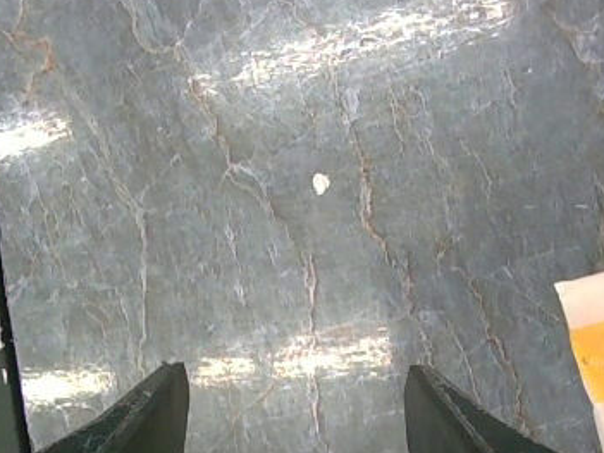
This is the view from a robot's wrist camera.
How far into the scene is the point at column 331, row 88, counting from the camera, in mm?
243 mm.
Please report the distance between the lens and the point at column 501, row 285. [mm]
222 mm.
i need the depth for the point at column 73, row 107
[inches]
11.0 in.
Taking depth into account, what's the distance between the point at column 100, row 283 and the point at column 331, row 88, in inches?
4.8 in.
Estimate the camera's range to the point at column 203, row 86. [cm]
26.0 cm.
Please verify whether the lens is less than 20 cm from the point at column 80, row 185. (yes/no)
No.
